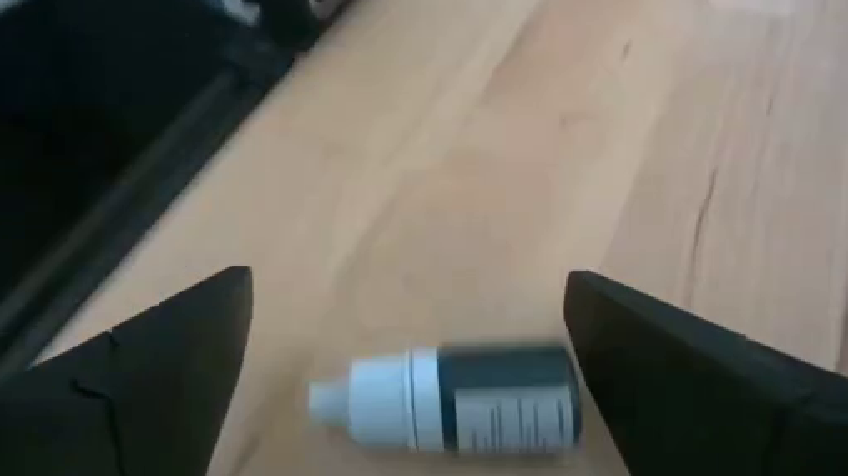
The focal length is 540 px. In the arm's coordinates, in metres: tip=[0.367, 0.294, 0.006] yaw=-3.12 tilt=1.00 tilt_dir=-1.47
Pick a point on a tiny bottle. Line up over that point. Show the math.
Tiny bottle: pixel (456, 396)
Where the gripper would land: (423, 315)
Gap right in the picture ≈ 0.006 m
Gap up in the picture ≈ -0.021 m
Picture right, in the arm's axes = (cos(yaw), sin(yaw)) = (cos(-3.12), sin(-3.12)) = (-1.000, -0.022)
Picture up, in the arm's axes = (-sin(yaw), cos(yaw)) = (0.022, -1.000)
Move = gap right × picture right + gap up × picture up = 0.006 × (-1.000, -0.022) + (-0.021) × (0.022, -1.000) = (-0.006, 0.021) m
Goal = tip + move = (0.367, 0.294) + (-0.006, 0.021) = (0.361, 0.315) m
Length of the move = √((-0.006)² + 0.021²) = 0.022 m
Already lined up (within 0.02 m)? 0.022 ≥ 0.02, so no
